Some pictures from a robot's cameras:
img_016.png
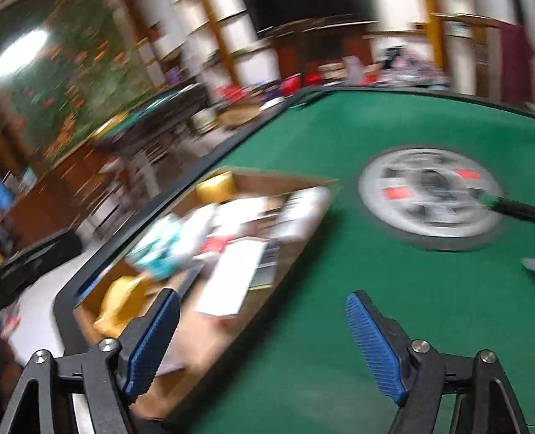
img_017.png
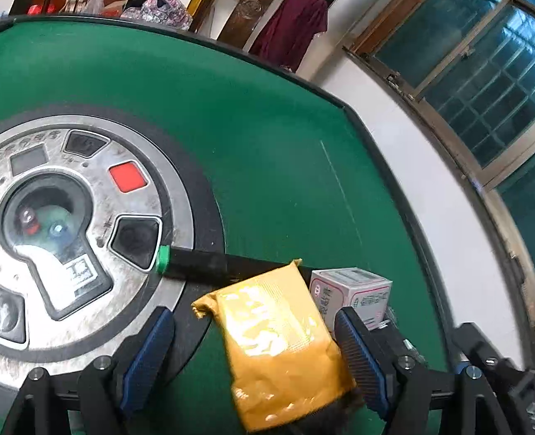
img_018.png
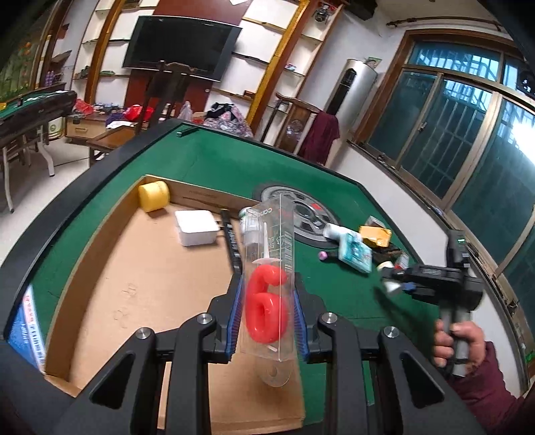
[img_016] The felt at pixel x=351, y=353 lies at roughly 0.189 metres from the camera.
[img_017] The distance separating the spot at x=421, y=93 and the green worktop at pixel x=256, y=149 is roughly 1.438 metres.
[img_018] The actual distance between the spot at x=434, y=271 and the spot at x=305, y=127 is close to 1.393 metres.
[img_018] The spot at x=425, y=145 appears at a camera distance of 1.319 metres.
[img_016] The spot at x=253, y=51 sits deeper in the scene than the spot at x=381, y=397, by 2.348 metres.
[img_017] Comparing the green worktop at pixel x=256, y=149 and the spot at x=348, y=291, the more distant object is the green worktop at pixel x=256, y=149.
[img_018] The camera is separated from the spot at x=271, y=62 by 1.734 metres.
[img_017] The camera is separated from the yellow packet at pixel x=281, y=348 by 0.108 metres.
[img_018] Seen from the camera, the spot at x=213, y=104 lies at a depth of 1.870 metres.
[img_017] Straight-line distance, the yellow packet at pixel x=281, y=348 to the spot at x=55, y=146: 0.196 metres.
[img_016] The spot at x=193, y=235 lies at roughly 0.306 metres from the camera.
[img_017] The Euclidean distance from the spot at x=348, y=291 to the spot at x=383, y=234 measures 0.185 metres.
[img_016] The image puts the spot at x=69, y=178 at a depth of 2.203 metres.
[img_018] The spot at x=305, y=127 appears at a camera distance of 1.364 metres.
